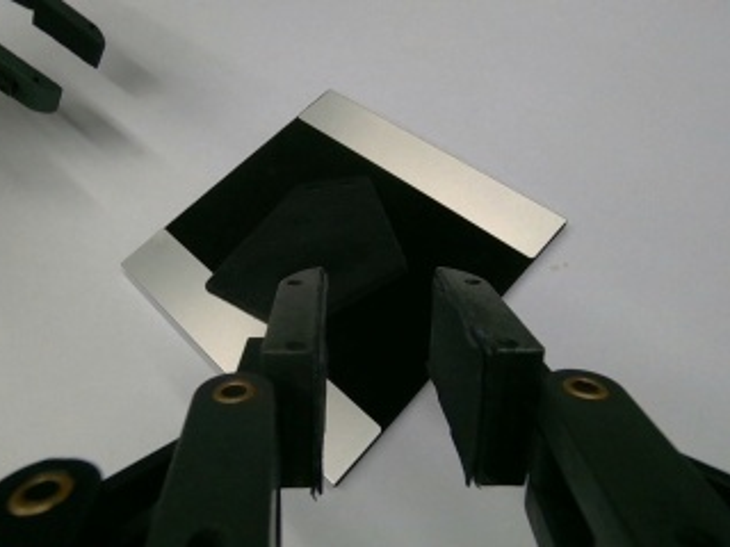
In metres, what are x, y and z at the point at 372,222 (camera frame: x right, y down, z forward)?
(0.003, -0.025, 0.245)

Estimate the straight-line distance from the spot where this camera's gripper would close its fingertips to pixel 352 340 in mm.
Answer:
111

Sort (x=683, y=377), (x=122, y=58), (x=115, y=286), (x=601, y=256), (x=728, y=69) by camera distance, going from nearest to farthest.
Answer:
(x=683, y=377) < (x=601, y=256) < (x=115, y=286) < (x=728, y=69) < (x=122, y=58)

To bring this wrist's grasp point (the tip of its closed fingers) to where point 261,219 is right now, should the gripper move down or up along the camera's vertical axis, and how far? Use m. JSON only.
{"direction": "up", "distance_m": 0.035}

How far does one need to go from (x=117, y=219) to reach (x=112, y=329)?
0.225 feet

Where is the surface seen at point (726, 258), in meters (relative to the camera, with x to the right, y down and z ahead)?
(0.158, -0.007, 0.225)

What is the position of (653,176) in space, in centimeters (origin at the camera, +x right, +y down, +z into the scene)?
(14.1, -4.8, 25.0)

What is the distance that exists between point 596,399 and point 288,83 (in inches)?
11.49

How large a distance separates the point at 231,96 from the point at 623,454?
30.9 centimetres

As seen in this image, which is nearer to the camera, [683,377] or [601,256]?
[683,377]

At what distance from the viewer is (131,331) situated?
0.779ft

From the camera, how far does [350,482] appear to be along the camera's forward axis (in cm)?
19.5

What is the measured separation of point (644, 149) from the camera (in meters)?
0.26

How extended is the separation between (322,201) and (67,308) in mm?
143

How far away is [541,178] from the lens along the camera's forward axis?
25.5 cm

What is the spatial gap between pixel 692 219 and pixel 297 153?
19.8 centimetres

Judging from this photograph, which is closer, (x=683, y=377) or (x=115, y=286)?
(x=683, y=377)

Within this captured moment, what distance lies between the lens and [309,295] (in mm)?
92

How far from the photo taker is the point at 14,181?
29.6cm

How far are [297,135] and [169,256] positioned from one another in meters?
0.10

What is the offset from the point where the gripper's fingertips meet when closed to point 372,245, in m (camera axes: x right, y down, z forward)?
(0.001, -0.020, 0.127)

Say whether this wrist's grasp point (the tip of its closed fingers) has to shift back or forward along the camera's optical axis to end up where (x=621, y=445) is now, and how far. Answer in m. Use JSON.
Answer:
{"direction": "back", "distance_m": 0.053}

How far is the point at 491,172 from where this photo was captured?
0.856 ft

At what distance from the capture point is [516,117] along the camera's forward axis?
27.7 cm

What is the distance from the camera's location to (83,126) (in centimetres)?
31.4

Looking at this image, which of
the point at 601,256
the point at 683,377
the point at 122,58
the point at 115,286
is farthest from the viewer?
the point at 122,58
